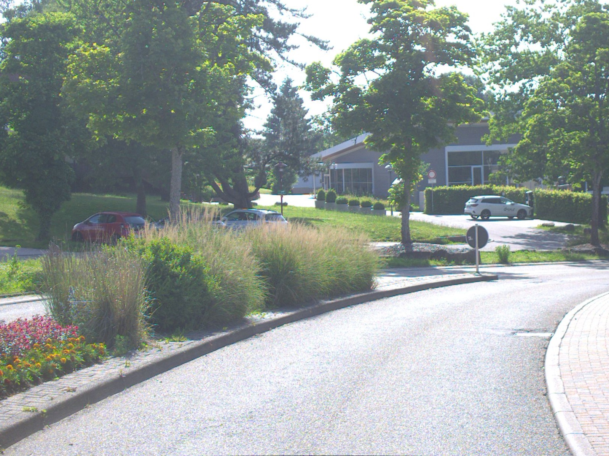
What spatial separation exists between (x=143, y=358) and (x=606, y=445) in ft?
17.7

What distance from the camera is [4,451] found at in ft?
26.5

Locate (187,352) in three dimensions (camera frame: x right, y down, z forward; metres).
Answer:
(-1.18, 1.25, 13.16)

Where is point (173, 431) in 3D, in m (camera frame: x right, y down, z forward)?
(-0.92, 1.42, 9.17)

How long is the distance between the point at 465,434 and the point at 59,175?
43.8 metres

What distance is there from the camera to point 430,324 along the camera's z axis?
1828 cm

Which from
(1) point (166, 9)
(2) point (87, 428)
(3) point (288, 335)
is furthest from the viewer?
(1) point (166, 9)

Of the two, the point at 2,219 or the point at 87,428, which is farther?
the point at 2,219

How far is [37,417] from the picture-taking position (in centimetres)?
902

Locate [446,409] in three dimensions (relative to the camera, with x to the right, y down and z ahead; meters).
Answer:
(1.11, 1.41, 10.19)

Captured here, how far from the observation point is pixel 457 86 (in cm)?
4532

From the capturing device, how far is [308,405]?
1036 cm

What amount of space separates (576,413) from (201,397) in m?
3.09

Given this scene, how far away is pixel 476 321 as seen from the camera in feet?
61.8

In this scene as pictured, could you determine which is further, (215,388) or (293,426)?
(215,388)

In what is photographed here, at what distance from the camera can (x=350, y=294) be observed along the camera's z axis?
72.4 feet

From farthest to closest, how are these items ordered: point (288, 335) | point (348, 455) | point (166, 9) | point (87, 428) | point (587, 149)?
point (587, 149), point (166, 9), point (288, 335), point (87, 428), point (348, 455)

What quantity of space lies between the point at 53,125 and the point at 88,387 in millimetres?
41828

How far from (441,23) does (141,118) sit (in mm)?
15034

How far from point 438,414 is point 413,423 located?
56cm

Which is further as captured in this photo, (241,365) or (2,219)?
(2,219)

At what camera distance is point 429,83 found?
143 ft

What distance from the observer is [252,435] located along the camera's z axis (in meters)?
9.06
